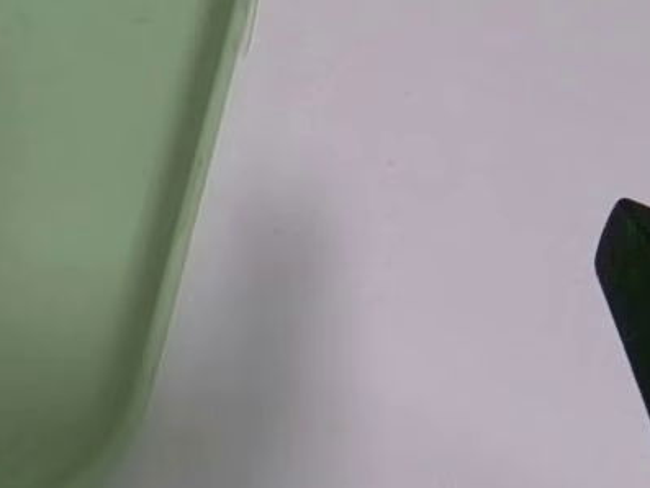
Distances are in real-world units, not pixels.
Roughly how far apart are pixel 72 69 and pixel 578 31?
0.364ft

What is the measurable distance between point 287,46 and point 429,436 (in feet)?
0.27

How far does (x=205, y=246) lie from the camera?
0.672 ft

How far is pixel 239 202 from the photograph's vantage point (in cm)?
21.0

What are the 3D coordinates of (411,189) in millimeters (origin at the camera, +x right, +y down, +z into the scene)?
(16, -11, 222)

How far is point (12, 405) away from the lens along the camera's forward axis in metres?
0.18

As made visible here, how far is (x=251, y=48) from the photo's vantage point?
0.726 feet

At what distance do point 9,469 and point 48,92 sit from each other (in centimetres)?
7.3

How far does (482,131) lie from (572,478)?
7.1cm

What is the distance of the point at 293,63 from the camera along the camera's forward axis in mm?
223

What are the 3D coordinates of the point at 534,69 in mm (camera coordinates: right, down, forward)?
(43, -37, 240)

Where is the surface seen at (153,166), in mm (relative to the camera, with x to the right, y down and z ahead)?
(-33, -15, 203)

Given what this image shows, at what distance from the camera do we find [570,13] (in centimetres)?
24.7

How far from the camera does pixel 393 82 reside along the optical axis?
0.23 meters

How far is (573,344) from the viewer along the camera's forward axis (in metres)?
0.22

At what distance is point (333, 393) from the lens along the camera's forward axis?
20.4cm

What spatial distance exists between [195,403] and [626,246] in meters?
0.10

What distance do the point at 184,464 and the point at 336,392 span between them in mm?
32
